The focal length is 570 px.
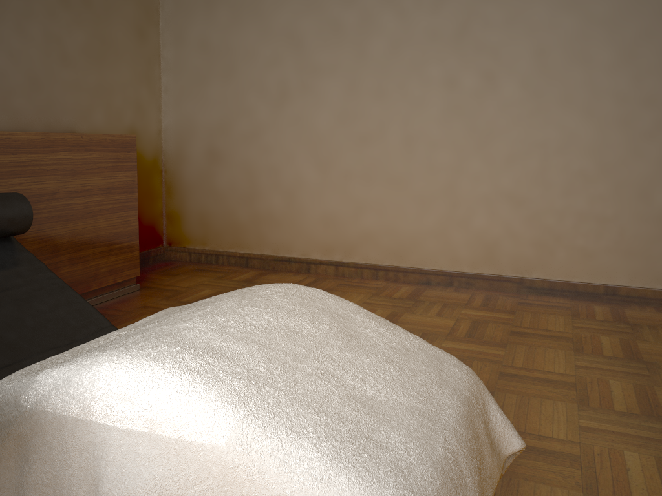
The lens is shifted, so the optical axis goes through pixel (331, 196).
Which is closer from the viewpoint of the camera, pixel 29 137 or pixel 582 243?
pixel 29 137

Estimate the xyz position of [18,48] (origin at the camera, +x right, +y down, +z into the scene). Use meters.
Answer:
(-1.65, -0.78, 3.01)

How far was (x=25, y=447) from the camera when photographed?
0.96m

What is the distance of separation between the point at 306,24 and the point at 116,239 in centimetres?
176

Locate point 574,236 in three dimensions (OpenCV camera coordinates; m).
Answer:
(1.35, 0.22, 3.16)

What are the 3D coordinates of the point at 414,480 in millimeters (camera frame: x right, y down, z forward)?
(120, 409, 822)

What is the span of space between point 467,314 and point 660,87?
154cm

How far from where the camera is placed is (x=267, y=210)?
3.86 meters

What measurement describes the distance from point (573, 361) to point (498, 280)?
1074 millimetres

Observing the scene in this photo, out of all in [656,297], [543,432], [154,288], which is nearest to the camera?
[543,432]

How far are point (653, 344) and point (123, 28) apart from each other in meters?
3.48

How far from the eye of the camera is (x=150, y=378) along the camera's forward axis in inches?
34.5

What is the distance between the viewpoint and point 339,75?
359cm

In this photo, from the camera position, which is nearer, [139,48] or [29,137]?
[29,137]

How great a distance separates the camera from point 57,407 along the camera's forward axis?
3.04ft

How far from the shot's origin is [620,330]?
2635mm

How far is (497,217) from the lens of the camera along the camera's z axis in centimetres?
330

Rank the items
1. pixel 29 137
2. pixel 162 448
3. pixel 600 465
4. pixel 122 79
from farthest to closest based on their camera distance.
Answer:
1. pixel 122 79
2. pixel 29 137
3. pixel 600 465
4. pixel 162 448

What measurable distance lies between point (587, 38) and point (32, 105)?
119 inches

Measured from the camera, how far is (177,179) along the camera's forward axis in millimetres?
4106

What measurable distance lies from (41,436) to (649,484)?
55.8 inches

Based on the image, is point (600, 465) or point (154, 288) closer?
point (600, 465)

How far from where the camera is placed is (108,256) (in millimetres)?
3068
